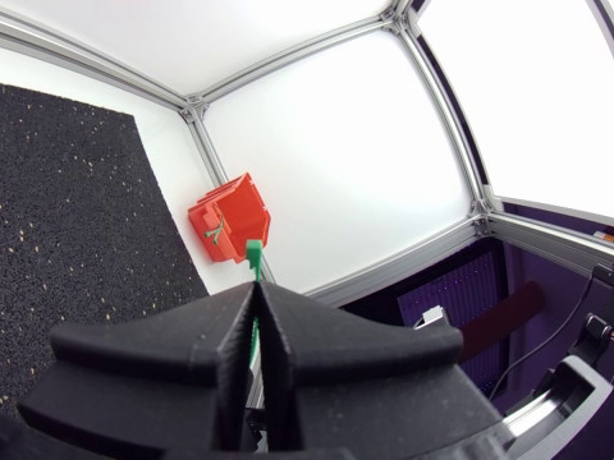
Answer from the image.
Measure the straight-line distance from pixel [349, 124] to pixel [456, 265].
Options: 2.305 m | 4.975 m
2.305 m

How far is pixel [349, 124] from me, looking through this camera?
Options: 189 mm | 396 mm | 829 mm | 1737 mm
829 mm

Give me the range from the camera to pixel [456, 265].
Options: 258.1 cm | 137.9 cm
258.1 cm

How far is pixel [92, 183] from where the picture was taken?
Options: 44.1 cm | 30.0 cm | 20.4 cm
30.0 cm

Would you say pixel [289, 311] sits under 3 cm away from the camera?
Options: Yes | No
No

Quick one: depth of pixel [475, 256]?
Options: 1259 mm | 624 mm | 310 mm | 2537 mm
2537 mm

